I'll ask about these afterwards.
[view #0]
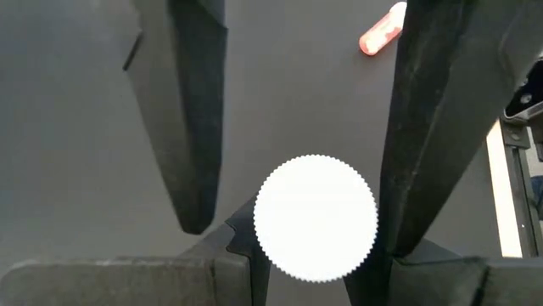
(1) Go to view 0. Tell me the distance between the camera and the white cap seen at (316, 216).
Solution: About 2.4 inches.
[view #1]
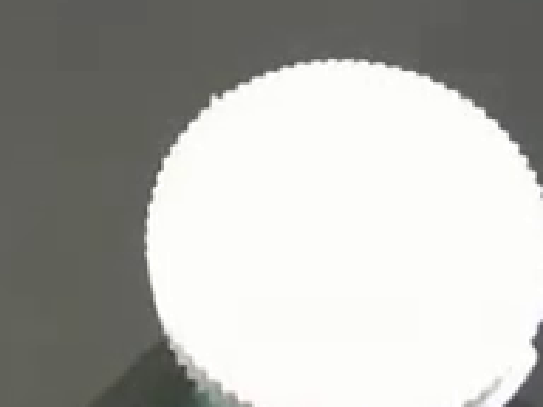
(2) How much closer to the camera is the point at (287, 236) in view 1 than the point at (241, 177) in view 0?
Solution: 7.0 inches.
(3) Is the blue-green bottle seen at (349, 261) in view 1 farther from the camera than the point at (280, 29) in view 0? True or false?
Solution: False.
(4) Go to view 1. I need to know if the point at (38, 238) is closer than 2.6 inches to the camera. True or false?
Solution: False.
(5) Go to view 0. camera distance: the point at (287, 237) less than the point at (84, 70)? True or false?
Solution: True.
